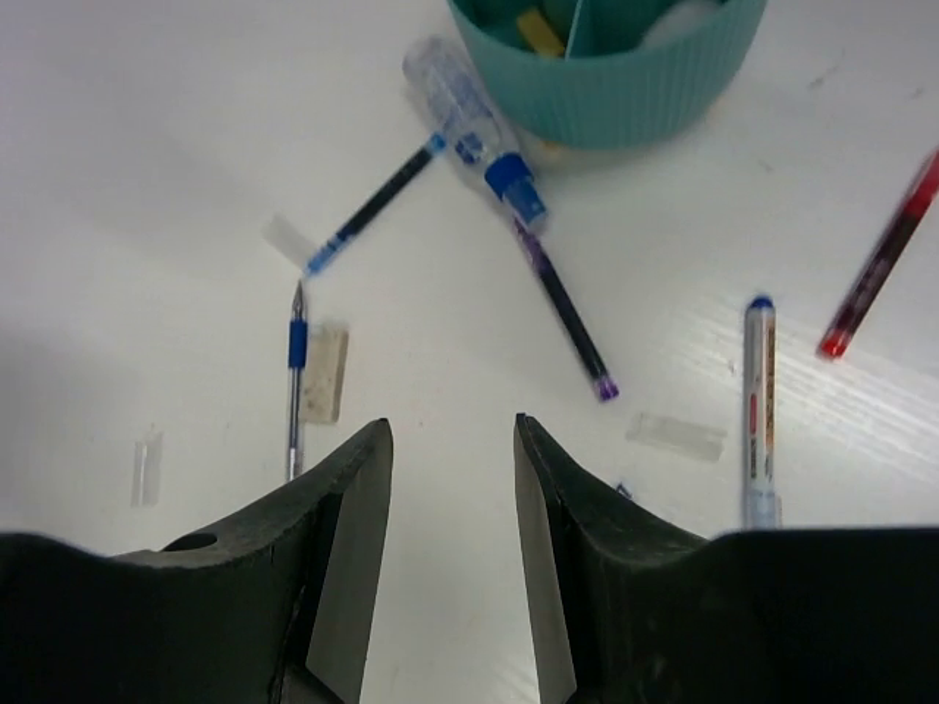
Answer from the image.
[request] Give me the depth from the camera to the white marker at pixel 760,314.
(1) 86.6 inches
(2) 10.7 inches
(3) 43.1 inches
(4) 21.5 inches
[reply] 2
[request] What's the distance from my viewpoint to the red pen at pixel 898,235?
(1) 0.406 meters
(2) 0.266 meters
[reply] 2
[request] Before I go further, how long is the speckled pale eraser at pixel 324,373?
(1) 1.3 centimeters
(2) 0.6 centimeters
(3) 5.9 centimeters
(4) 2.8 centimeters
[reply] 3
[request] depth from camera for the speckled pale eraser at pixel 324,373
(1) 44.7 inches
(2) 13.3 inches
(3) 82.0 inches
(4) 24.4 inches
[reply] 2
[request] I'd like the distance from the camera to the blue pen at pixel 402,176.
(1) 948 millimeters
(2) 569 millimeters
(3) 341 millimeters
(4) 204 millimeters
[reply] 3
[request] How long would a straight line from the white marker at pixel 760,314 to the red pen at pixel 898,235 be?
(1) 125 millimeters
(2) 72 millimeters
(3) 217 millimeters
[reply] 2
